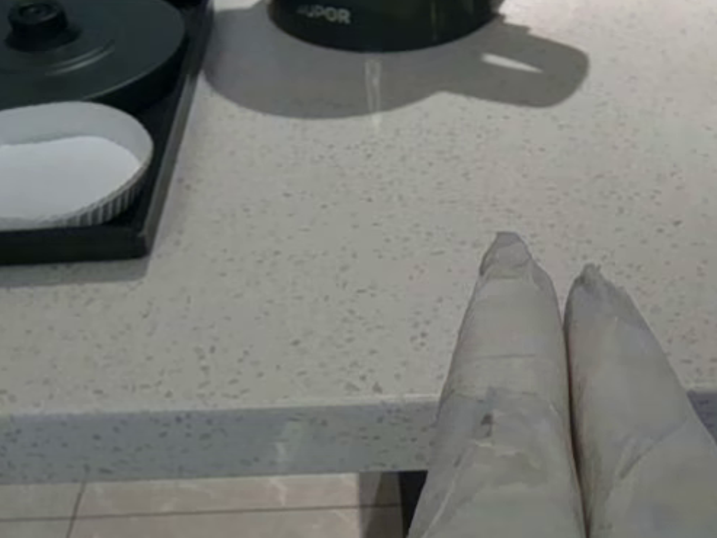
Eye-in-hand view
> is the camera less than 210 millimetres away from the counter at pixel (560, 191)
Yes or no?
No.
> the spot at (141, 502) vs the spot at (69, 298), which is further away
The spot at (141, 502).
> What distance separates the spot at (141, 502) from the counter at pixel (560, 191), in millimetres?
1113 millimetres.
> what depth is the spot at (690, 87) at
Use millimetres.
470 millimetres.
> Tell me how far it is between the spot at (690, 87) and the spot at (69, 298). Use millimetres.
310 millimetres.
